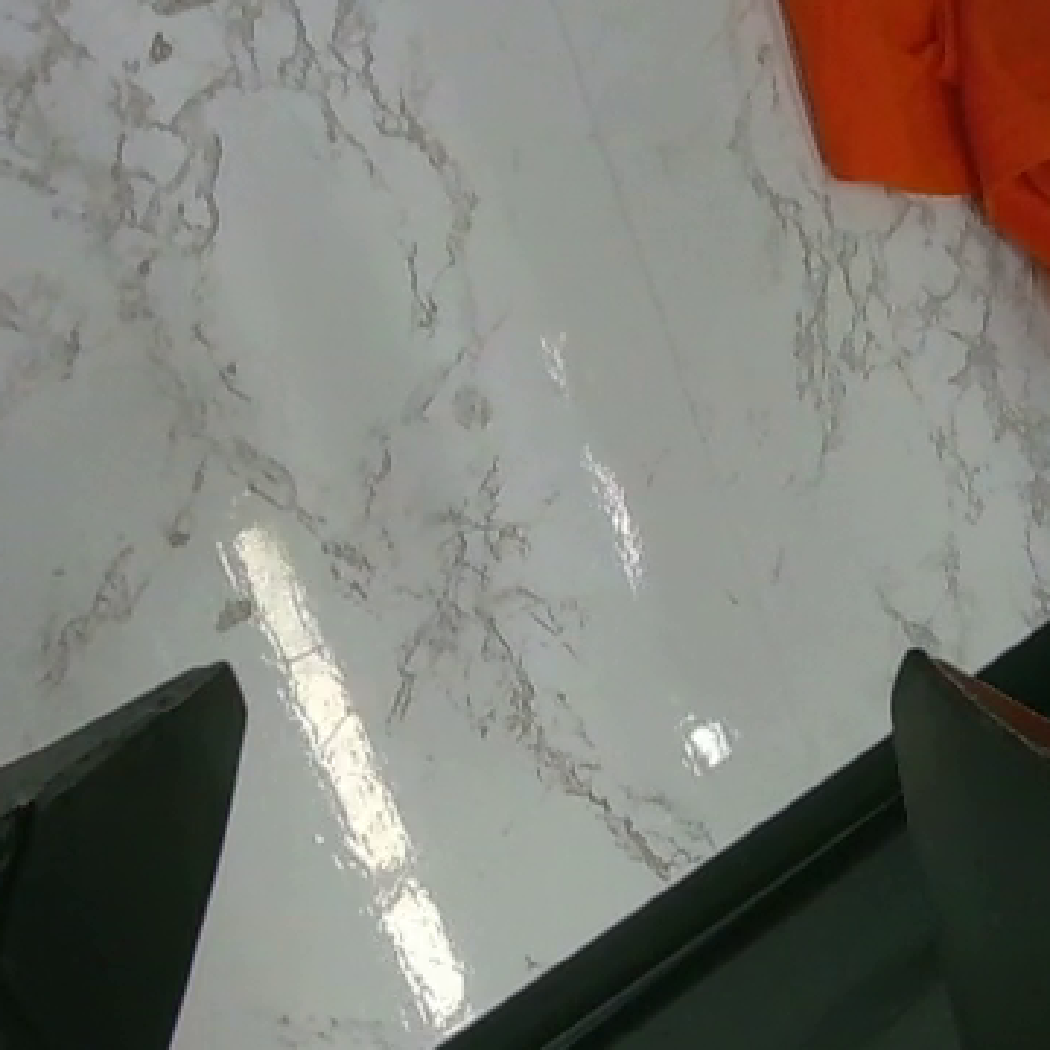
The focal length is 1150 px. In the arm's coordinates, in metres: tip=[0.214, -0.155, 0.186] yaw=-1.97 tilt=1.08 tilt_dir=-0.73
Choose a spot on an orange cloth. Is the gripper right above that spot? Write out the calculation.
Orange cloth: pixel (969, 62)
Spot straight below the gripper: (223, 680)
Error right in the picture: about 0.271 m
Error up in the picture: about 0.233 m
Picture right, in the arm's axes = (cos(yaw), sin(yaw)) = (cos(-1.97), sin(-1.97)) = (-0.389, -0.921)
Picture up, in the arm's axes = (-sin(yaw), cos(yaw)) = (0.921, -0.389)
Move = error right * picture right + error up * picture up = 0.271 * (-0.389, -0.921) + 0.233 * (0.921, -0.389) = (0.109, -0.340) m
Goal = tip + move = (0.214, -0.155) + (0.109, -0.340) = (0.323, -0.495) m
Length of the move = sqrt(0.109^2 + (-0.340)^2) = 0.357 m
Lined up (within 0.02 m)? 0.357 >= 0.02, so no
